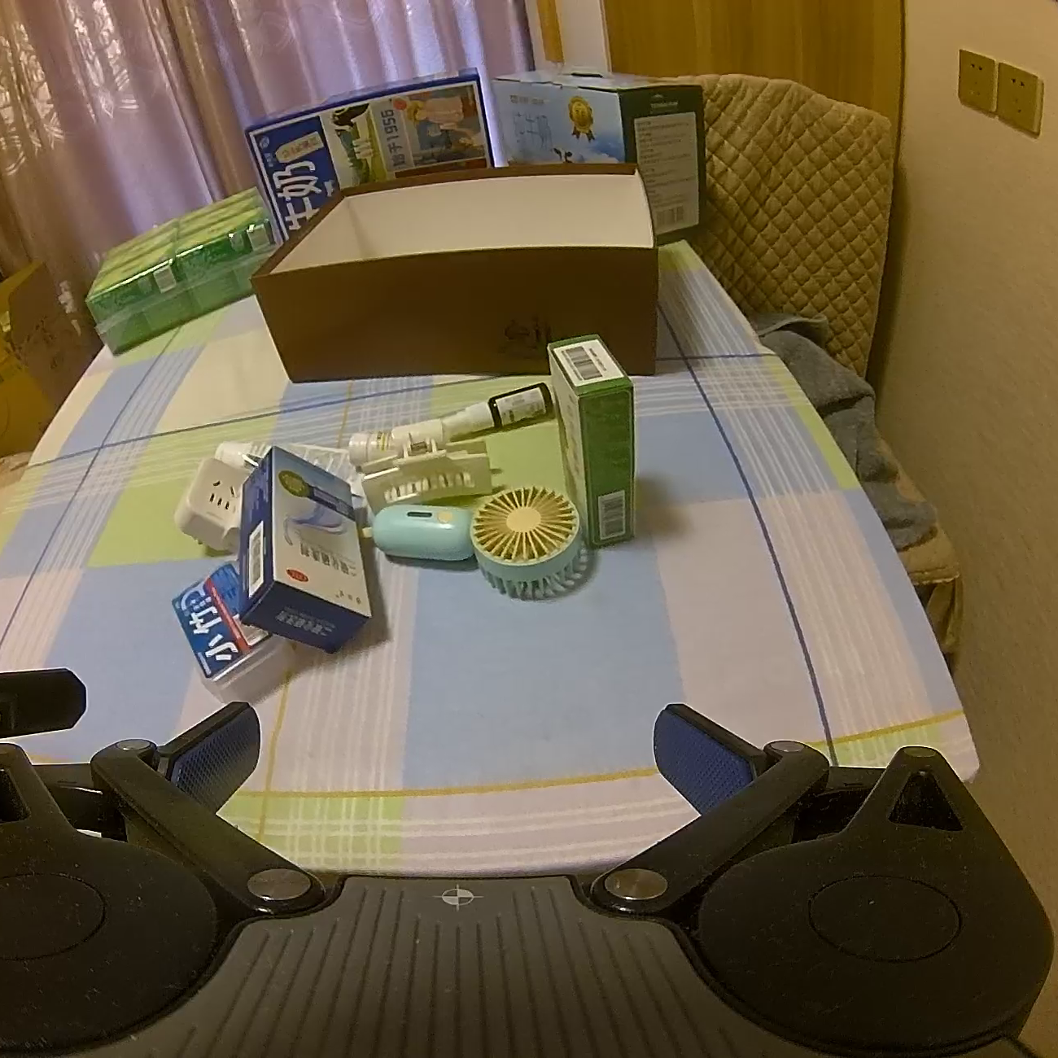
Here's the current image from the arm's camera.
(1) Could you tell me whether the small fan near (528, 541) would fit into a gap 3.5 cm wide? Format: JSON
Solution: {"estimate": false}
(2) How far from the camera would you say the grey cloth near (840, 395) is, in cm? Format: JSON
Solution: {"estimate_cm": 72.3}
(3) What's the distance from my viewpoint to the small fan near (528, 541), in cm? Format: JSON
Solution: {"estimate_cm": 34.2}
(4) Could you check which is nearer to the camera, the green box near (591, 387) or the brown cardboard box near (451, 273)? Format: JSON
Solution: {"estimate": "green box"}
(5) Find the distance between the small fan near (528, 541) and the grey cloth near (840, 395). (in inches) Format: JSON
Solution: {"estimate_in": 26.6}
